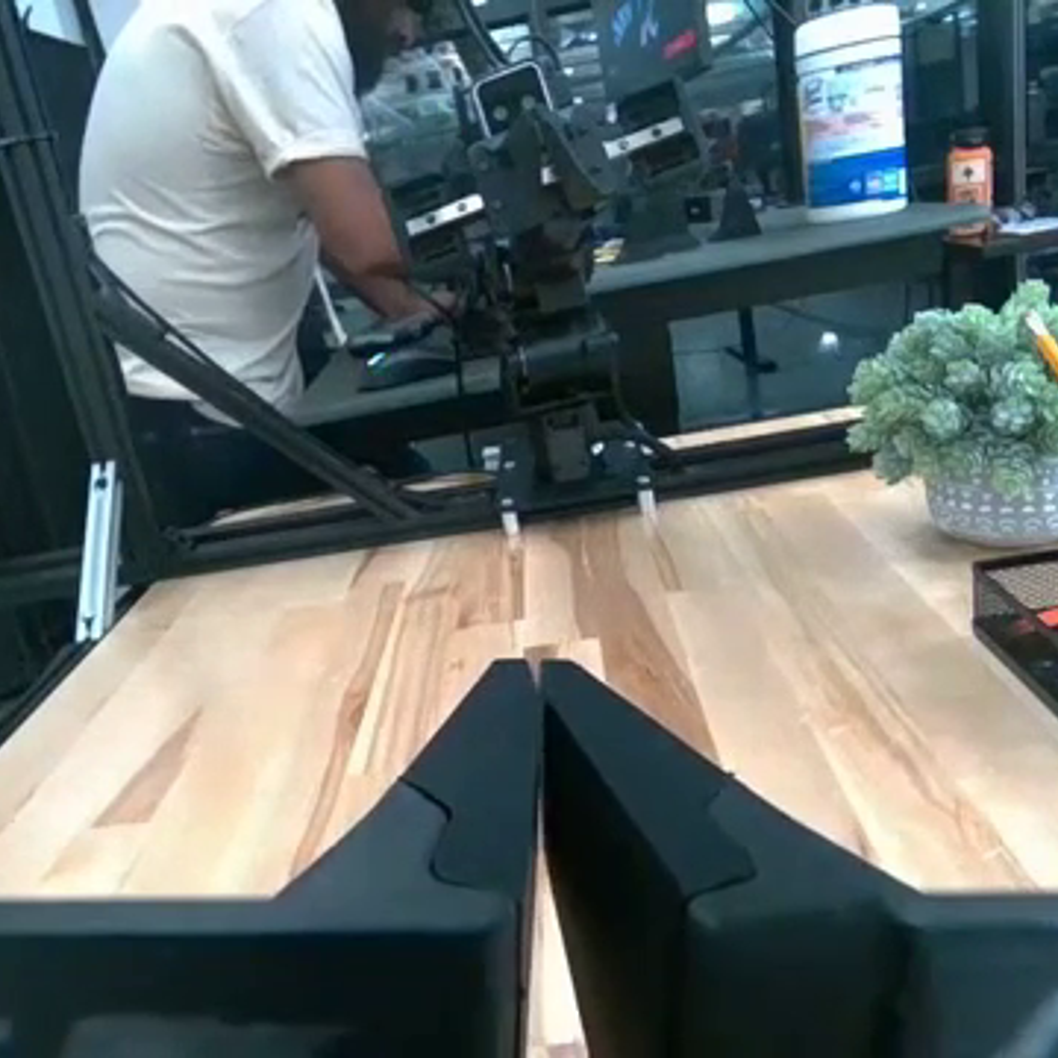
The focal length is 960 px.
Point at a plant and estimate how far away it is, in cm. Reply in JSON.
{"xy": [971, 412], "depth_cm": 50.3}
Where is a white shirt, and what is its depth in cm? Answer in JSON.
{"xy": [213, 133], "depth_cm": 105.8}
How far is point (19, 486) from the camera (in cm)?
269.3
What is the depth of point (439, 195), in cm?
56.0
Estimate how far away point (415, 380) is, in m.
1.108
